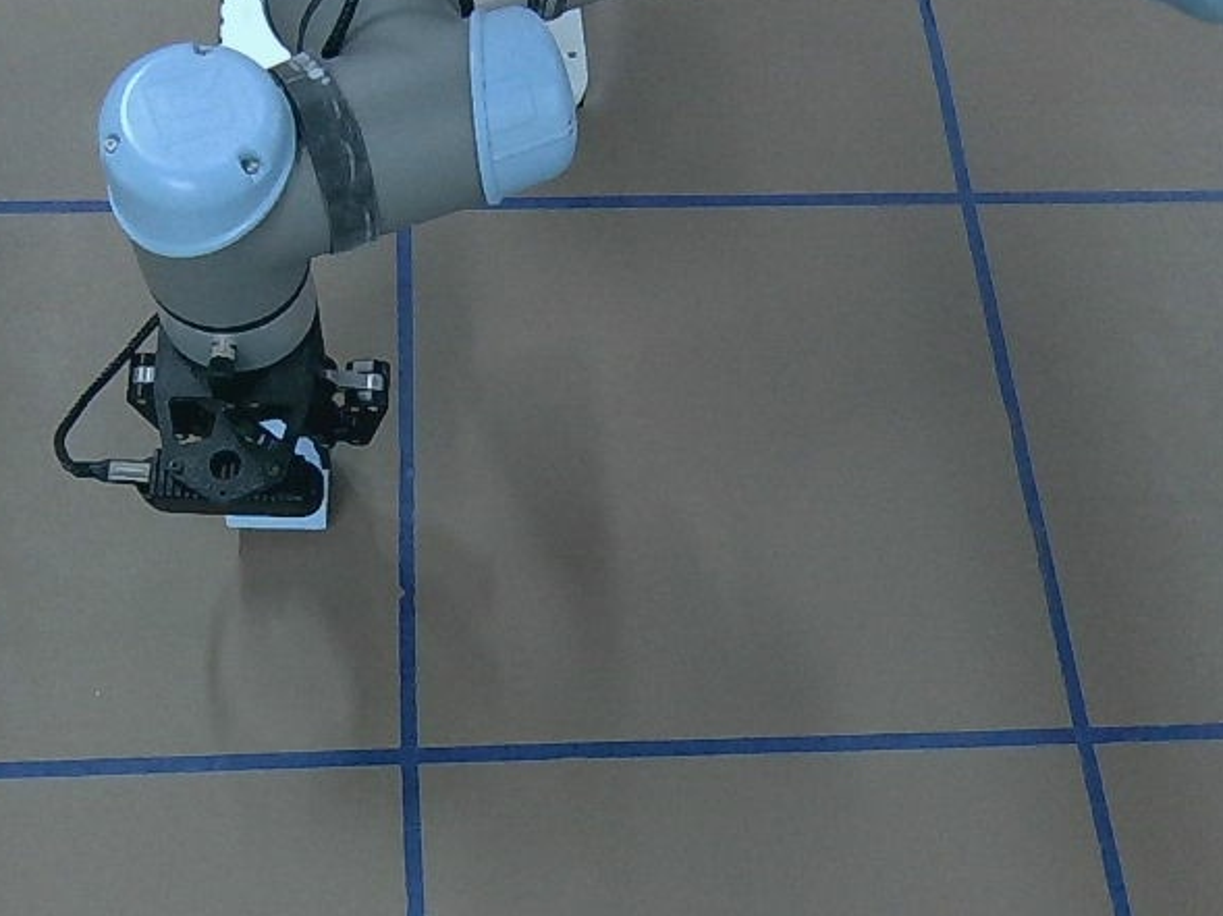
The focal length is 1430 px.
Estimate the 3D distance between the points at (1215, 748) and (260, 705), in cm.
57.0
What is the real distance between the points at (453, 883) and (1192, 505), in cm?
53.6
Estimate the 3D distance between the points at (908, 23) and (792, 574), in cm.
47.9
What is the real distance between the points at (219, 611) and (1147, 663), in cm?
56.9
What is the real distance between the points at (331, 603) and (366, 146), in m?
0.357
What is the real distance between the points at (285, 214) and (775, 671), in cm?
43.6
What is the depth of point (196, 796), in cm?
81.7
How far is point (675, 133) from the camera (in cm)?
103.6
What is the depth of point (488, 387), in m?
0.939
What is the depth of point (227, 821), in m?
0.814
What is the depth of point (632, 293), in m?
0.976
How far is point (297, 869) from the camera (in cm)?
80.7
